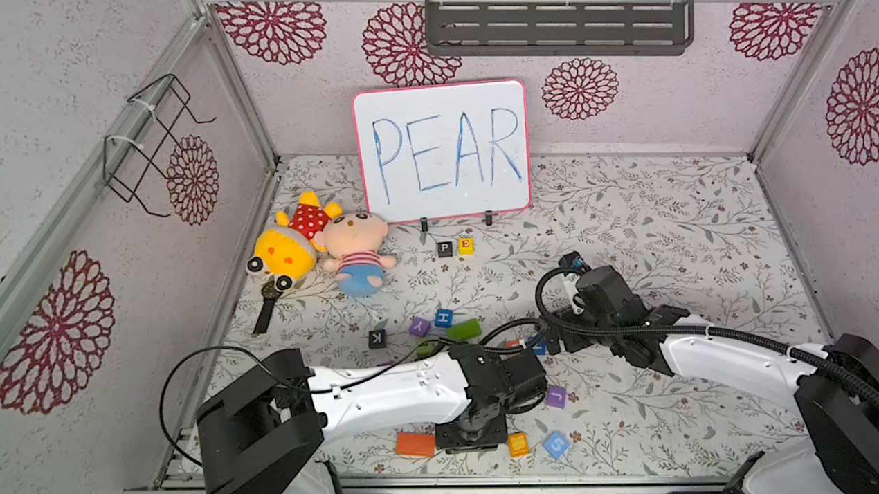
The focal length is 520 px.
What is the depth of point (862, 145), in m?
0.950
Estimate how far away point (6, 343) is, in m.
0.560
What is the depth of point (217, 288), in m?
1.061
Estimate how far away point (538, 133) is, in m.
1.254
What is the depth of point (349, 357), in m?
0.921
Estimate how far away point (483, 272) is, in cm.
103.4
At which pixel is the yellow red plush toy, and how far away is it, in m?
(286, 252), 0.984 m
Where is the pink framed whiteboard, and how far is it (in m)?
(445, 150), 1.062 m
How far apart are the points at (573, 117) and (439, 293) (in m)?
0.522
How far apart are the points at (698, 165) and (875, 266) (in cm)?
42.0
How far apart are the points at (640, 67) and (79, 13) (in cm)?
97.1
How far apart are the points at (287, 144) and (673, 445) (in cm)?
104.3
